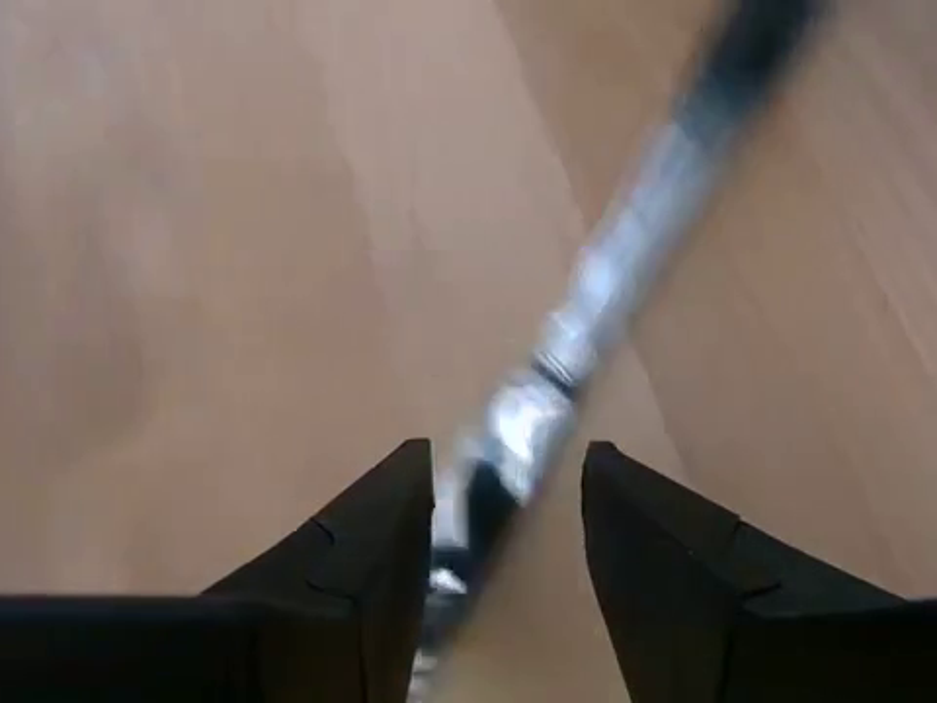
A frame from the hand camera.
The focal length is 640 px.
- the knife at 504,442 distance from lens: 4.9 inches
